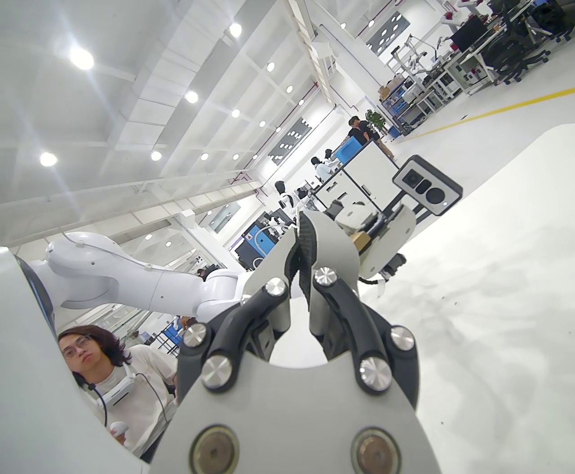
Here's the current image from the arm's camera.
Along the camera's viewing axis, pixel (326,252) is 0.098 m out.
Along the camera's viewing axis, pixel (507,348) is 0.186 m out.
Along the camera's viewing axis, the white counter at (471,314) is 0.244 m out.
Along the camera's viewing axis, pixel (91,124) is 2.813 m out.
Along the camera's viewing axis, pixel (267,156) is 6.165 m out.
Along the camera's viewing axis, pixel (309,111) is 5.920 m out.
